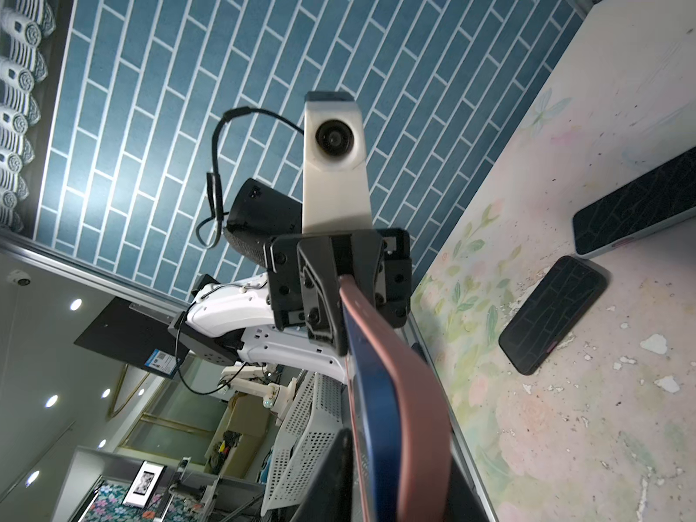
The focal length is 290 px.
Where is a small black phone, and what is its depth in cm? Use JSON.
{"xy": [572, 285], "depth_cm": 37.0}
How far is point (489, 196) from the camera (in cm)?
63.9
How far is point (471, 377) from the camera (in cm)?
47.0
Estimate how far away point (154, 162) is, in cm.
62.3
